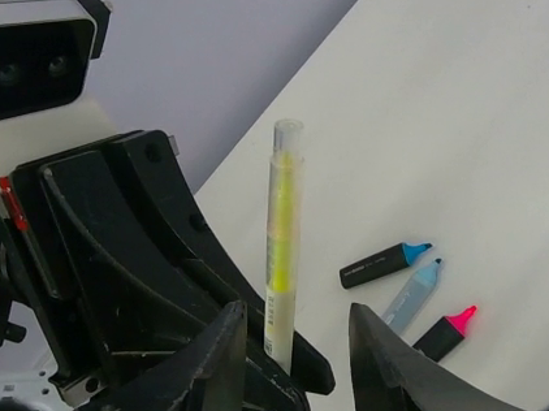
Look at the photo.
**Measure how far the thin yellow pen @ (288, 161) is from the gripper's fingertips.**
1.7 inches

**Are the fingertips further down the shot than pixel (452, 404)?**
no

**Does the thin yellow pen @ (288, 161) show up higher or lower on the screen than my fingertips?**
higher

